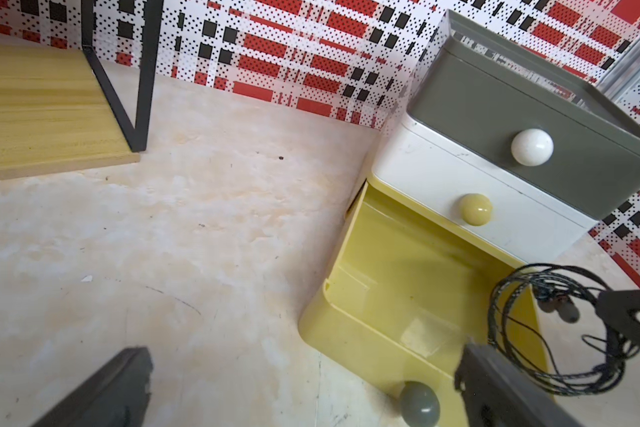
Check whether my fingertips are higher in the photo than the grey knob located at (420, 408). yes
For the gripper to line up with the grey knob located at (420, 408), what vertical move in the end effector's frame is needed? down: 15.5 cm
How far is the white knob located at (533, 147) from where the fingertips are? around 26.0 cm
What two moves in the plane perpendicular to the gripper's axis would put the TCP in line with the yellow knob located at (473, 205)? right: 15.6 cm, down: 7.6 cm
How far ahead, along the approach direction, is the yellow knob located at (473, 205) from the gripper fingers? around 20.2 cm
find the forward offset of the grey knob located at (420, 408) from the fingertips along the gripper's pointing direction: around 7.8 cm
